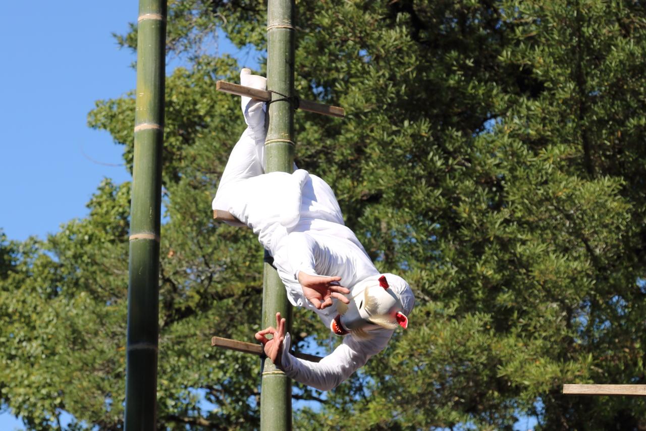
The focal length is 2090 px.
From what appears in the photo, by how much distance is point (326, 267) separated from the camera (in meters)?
8.87

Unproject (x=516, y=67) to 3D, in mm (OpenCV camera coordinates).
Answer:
(2030, -1558, 21969)

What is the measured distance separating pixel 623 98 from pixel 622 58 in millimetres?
492

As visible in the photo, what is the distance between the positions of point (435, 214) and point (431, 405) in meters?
1.95

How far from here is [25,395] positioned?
83.5 ft

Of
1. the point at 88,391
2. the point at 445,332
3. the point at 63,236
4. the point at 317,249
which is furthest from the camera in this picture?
the point at 63,236

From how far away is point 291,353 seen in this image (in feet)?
29.7

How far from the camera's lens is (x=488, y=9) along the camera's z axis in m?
22.5

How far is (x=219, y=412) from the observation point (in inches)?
979

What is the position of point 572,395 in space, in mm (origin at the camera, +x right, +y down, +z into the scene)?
(2326, 1681, 19516)

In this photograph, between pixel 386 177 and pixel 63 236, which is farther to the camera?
pixel 63 236

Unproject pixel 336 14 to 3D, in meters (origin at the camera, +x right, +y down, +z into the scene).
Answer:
(0.14, -2.04, 21.20)

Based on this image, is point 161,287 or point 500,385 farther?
point 161,287

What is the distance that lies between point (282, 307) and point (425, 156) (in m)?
11.0

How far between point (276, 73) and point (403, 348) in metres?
8.99

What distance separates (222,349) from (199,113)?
4.98 m

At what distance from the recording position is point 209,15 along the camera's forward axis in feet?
81.6

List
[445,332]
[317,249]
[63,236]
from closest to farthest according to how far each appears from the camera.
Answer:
[317,249], [445,332], [63,236]

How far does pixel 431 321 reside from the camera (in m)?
19.1

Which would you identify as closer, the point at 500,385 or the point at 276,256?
the point at 276,256

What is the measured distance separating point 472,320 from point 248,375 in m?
5.94

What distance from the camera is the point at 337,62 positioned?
22.1m

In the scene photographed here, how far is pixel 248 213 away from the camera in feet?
31.2
